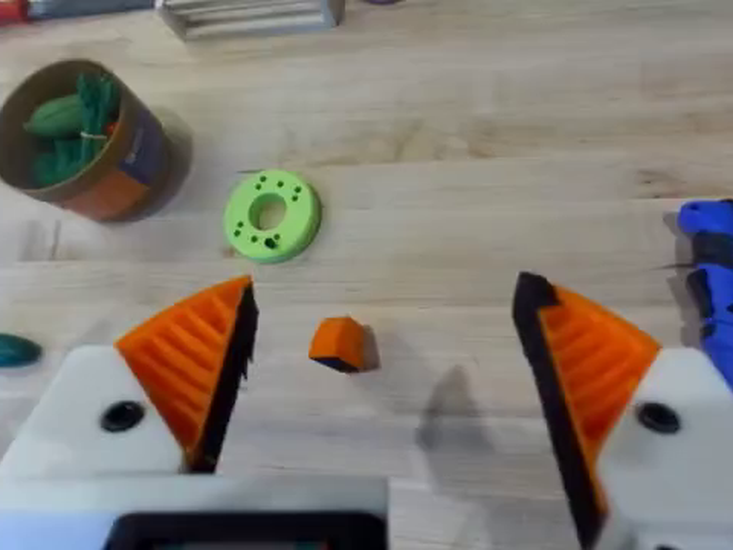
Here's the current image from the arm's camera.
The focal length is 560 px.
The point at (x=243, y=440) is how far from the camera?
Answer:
roughly 47.8 centimetres
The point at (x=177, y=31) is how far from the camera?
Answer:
roughly 60.8 centimetres
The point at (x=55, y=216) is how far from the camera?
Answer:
roughly 59.7 centimetres
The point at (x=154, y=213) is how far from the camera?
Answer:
roughly 56.7 centimetres
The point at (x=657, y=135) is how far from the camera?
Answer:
roughly 46.8 centimetres
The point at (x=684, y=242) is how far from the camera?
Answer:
roughly 43.8 centimetres
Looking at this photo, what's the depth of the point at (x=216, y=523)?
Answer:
roughly 11.1 centimetres
